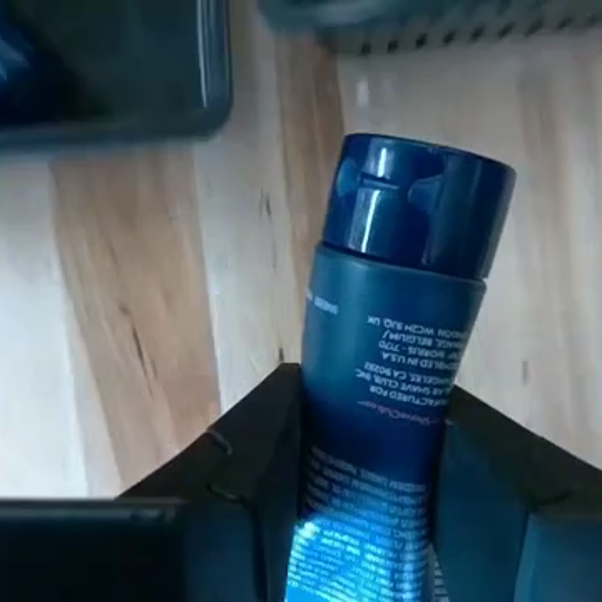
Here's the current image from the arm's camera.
[INFO] lens-to-glossy flip cap at <422, 193> distance: 3 inches
[INFO] the glossy flip cap at <422, 193> max extent: 1 inch
